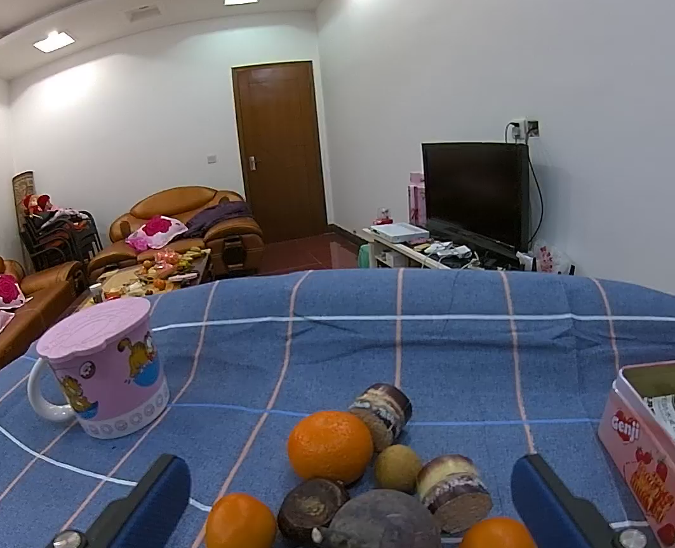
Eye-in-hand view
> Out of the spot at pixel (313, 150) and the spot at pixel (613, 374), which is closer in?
spot at pixel (613, 374)
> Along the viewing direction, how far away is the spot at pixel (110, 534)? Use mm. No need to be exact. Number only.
57
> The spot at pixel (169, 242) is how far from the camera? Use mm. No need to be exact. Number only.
3128
